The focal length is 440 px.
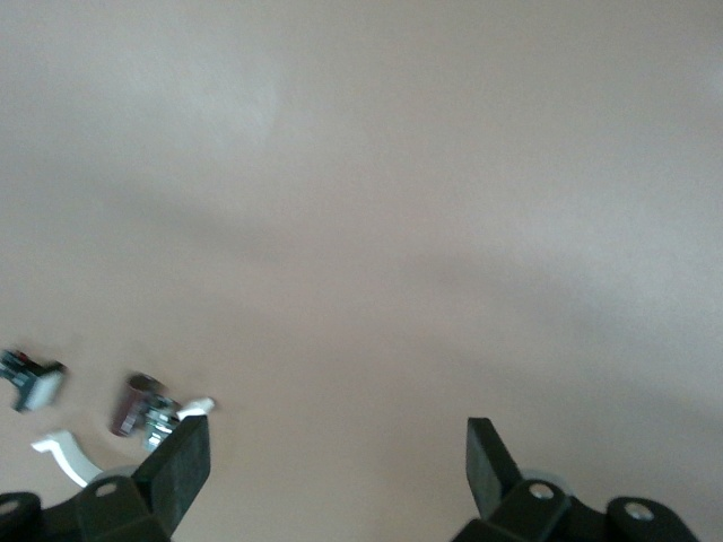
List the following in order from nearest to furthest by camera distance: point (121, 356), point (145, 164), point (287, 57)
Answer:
point (287, 57) → point (145, 164) → point (121, 356)

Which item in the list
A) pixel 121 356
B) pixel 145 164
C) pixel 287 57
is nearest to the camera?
pixel 287 57

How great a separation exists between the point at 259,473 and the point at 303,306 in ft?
0.66

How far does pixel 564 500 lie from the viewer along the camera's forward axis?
10.3 cm

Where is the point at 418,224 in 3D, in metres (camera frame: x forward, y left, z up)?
(0.421, -0.051, 0.050)

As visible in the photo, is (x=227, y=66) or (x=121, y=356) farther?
(x=121, y=356)

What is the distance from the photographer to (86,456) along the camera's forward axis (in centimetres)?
49.1

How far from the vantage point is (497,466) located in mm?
118

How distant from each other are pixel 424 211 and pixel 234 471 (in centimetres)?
35.1

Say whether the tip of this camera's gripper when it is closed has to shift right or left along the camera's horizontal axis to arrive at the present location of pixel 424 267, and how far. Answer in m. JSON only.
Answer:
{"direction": "right", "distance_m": 0.068}

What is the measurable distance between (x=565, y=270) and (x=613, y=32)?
214 mm

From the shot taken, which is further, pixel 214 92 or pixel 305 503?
pixel 305 503

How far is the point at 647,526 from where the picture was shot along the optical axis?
0.300ft

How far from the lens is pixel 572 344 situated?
438mm

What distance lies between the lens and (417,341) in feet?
1.46

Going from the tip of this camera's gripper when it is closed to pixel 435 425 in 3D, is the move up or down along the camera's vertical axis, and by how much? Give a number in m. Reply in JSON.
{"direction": "down", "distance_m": 0.096}

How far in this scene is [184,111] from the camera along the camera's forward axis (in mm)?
411

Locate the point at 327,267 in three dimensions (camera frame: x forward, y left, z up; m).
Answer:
(0.434, 0.038, 0.009)

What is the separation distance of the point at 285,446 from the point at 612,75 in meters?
0.49

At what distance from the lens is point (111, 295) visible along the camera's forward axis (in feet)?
1.48

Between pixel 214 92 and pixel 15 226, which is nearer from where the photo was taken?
pixel 214 92

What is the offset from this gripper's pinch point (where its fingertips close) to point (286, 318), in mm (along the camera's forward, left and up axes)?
(282, 70, 18)

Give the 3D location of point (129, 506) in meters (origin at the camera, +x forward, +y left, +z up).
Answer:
(0.103, 0.056, -0.055)

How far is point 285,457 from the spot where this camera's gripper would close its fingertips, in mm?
351

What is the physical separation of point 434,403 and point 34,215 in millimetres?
451

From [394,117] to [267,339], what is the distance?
0.25 meters

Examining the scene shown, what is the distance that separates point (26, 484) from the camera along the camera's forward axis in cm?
50.1
